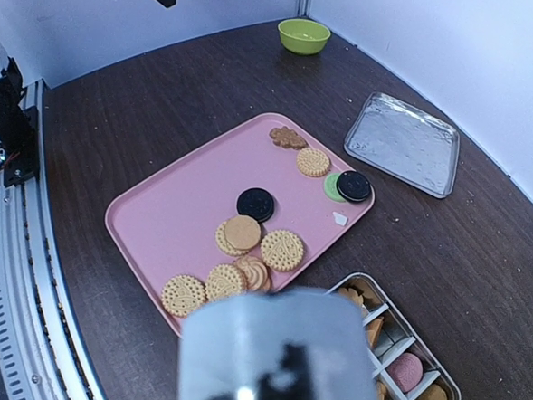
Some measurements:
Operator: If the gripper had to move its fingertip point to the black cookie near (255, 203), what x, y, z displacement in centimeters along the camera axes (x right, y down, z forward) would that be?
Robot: (-2.1, -4.1, 28.2)
